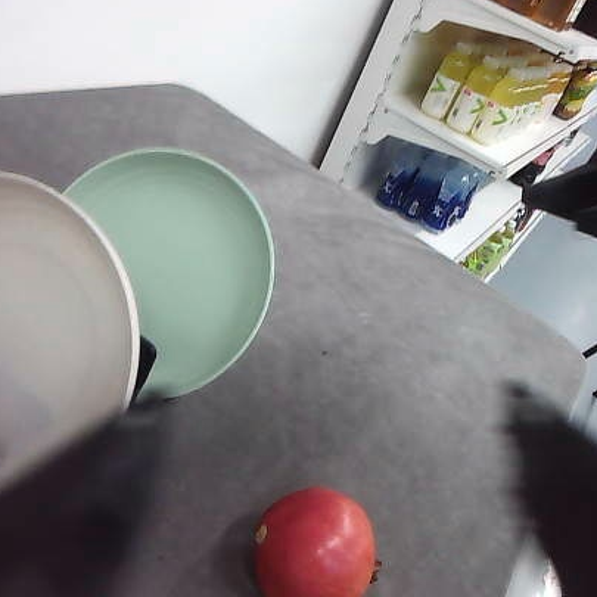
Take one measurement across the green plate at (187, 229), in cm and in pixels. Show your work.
Real size ≈ 19.2 cm
Edges: (143, 151), (231, 364)
Size in pixels = √((231 − 143)² + (364 − 151)²) = 230 px
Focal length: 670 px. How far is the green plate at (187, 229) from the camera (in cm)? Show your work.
Depth = focal length × real size ÷ size in pixels = 670 × 19.2 ÷ 230 = 55.9 cm
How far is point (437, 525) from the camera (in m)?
0.57
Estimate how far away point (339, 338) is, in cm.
73.2
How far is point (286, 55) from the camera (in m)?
1.39
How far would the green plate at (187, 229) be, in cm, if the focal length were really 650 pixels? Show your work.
Depth = focal length × real size ÷ size in pixels = 650 × 19.2 ÷ 230 = 54.3 cm
